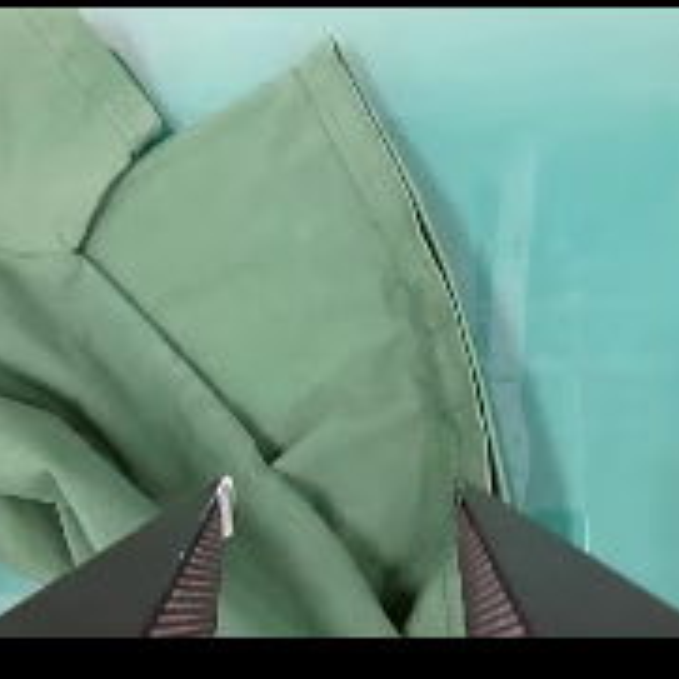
The camera sees the surface at <665, 358> at a depth of 347 mm.
The 3D distance between the surface at <665, 358> and the surface at <290, 245> comes to 163 mm.
The surface at <290, 245> is at a depth of 385 mm.
Seen from the camera, the surface at <343, 489> lies at a depth of 359 mm.
The z-distance from the camera to the surface at <407, 58> is 397 mm.
In this image, the depth of the surface at <504, 95> is roughly 384 mm.
